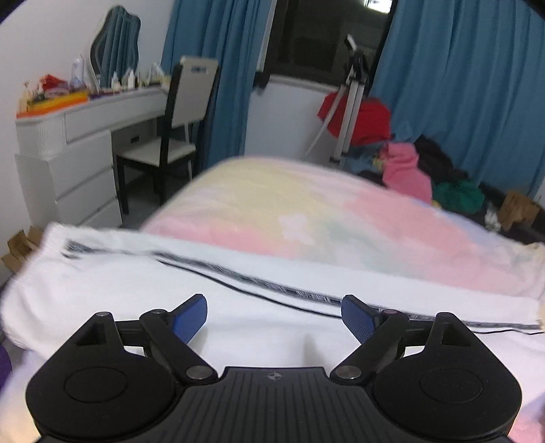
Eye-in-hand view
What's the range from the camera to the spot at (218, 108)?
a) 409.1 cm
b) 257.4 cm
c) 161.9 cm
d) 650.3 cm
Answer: c
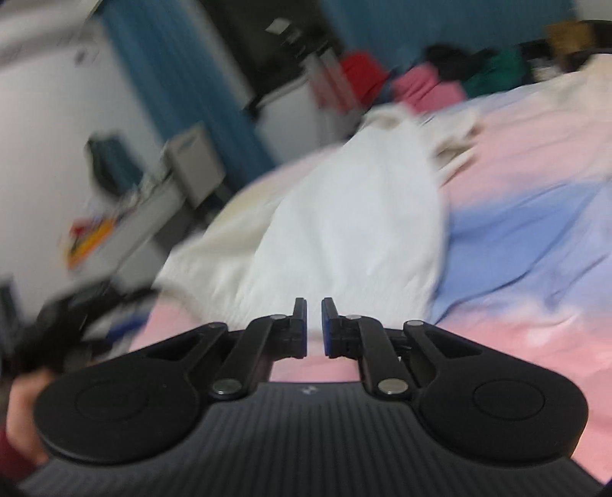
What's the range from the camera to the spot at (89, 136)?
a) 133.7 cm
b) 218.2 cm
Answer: a
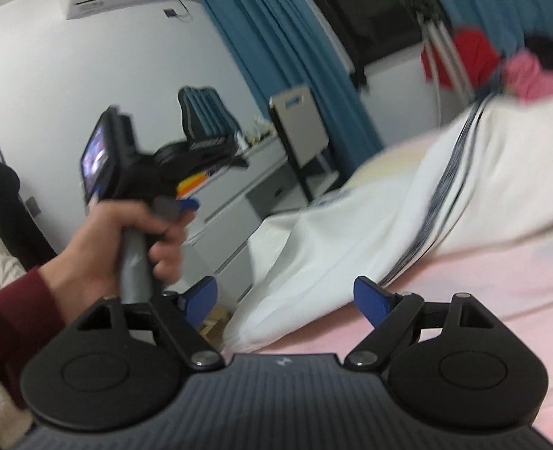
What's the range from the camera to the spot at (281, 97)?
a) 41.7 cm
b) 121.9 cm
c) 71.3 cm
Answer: b
